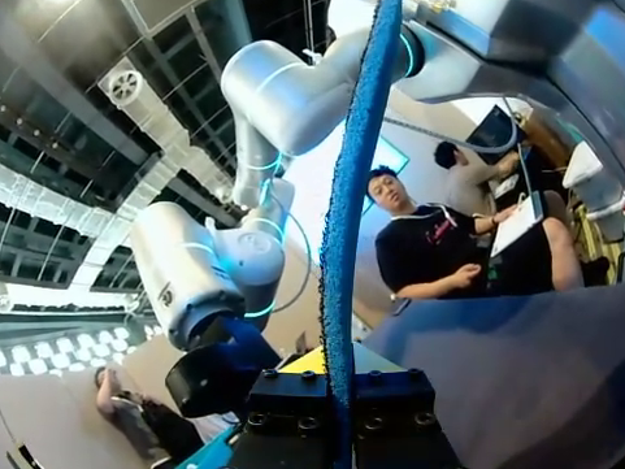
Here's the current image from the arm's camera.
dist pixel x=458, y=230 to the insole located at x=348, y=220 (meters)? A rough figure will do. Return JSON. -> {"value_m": 1.29}
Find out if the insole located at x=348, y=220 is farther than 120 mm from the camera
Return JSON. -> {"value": false}
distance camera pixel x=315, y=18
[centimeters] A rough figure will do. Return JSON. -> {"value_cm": 423}
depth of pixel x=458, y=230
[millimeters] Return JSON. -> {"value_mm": 1165}
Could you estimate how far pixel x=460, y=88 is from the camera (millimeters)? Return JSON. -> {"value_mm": 378}
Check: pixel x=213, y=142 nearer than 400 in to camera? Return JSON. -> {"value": true}
